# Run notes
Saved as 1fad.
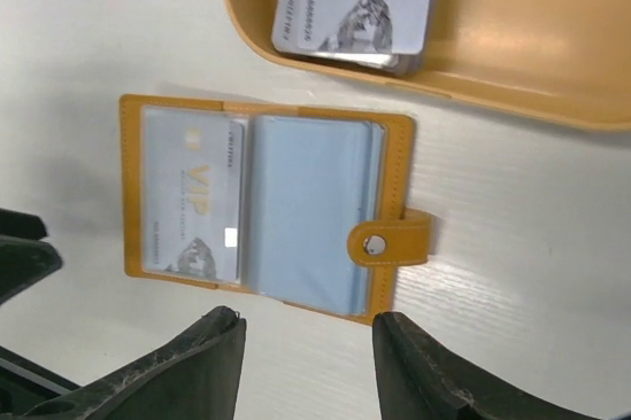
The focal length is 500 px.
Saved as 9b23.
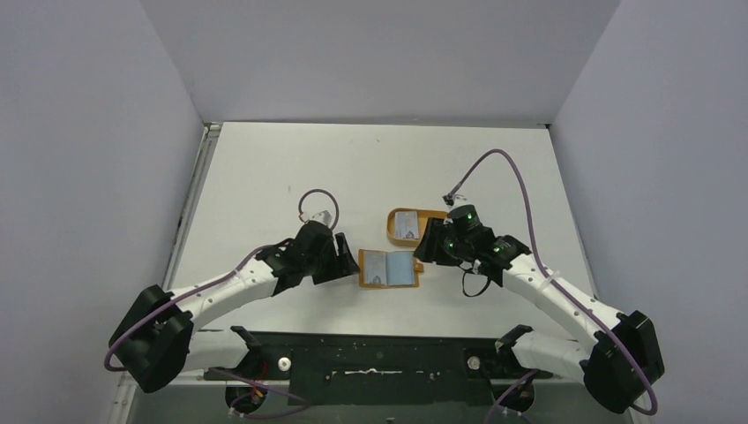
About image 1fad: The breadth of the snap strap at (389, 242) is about 2.1 cm.
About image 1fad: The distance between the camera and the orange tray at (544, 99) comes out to 19.7 cm.
